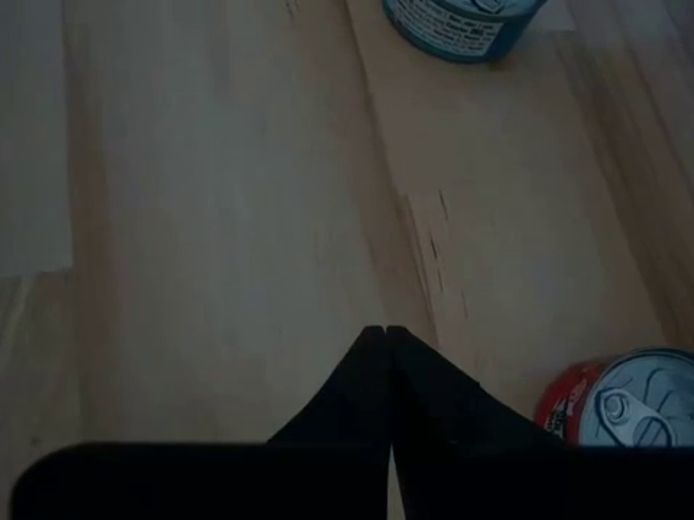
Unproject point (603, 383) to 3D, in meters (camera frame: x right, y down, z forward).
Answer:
(0.096, 0.046, 0.175)

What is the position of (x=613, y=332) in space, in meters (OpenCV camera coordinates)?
(0.122, 0.034, 0.215)

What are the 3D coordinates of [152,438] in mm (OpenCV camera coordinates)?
(-71, 65, 167)

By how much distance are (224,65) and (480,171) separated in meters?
0.134

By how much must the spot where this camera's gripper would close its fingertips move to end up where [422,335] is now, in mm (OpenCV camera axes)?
(23, 13, 89)

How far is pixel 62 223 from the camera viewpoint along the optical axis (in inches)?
7.32

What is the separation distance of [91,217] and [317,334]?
104mm

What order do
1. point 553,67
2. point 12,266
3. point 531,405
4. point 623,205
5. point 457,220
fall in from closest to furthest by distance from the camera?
point 12,266 → point 531,405 → point 457,220 → point 623,205 → point 553,67

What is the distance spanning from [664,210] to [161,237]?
0.247m

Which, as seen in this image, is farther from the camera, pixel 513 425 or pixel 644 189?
pixel 644 189

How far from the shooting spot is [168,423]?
0.556 ft

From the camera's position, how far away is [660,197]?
0.246 metres

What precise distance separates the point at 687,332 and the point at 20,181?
30.5 cm

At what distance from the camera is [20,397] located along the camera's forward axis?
163 mm

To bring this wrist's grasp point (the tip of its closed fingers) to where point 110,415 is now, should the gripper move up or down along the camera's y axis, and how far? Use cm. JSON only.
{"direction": "down", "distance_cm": 3.7}

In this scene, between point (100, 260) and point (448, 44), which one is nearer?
point (100, 260)

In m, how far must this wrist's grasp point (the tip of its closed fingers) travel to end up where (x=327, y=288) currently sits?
0.090

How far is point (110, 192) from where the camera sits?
19.3 cm

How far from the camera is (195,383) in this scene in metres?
0.176

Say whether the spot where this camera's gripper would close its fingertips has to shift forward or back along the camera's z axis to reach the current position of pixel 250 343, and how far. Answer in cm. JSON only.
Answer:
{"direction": "forward", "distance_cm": 7.5}

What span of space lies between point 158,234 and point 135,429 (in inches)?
2.99

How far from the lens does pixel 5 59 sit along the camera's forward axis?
204 millimetres

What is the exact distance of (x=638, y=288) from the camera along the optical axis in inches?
8.88

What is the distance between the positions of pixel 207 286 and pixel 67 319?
0.174 feet

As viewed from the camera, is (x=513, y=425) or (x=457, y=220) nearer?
(x=513, y=425)

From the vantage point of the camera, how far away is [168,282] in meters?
0.186

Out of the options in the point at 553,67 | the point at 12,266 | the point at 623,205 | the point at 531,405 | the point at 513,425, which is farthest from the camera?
the point at 553,67
